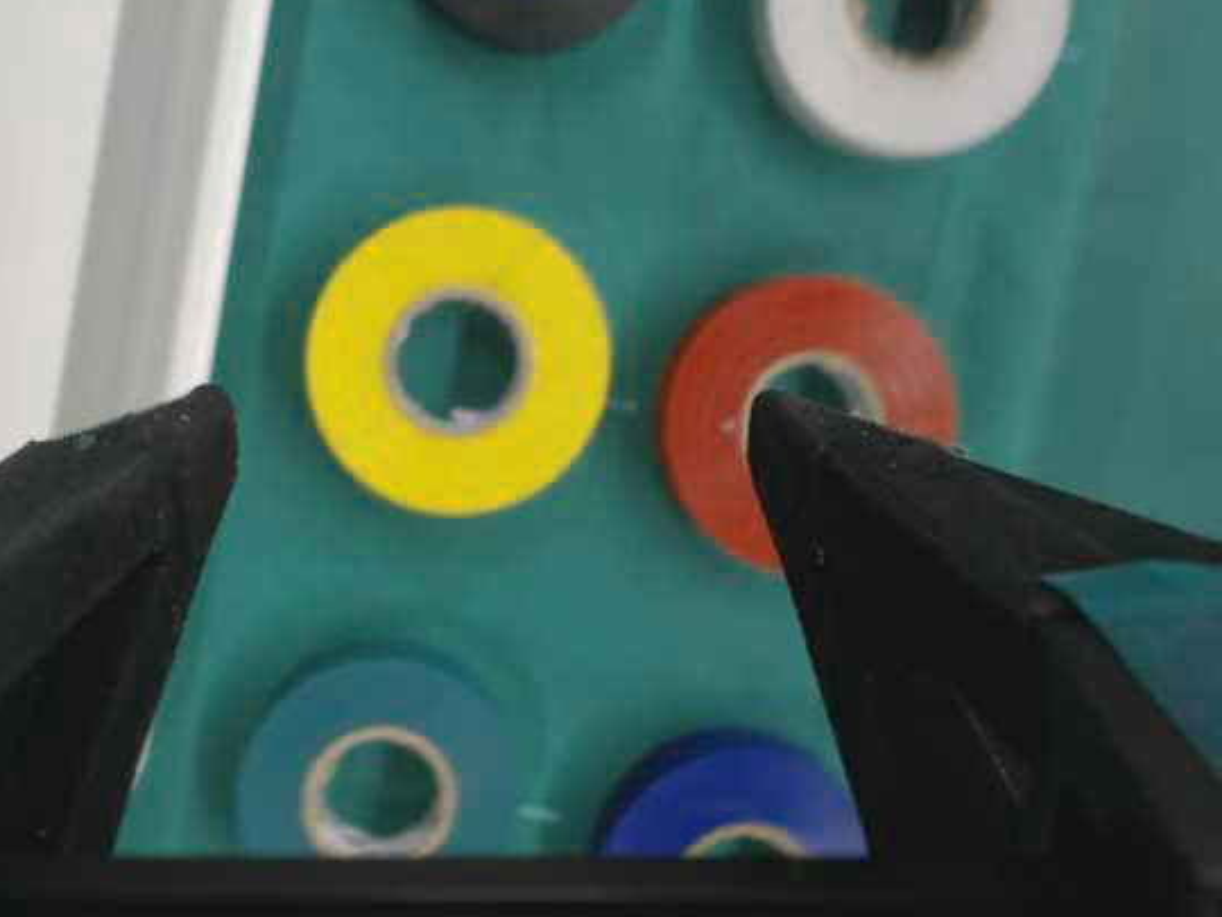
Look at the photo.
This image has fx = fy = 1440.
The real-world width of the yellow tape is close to 7.5 cm.
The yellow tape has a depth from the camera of 35.5 cm.
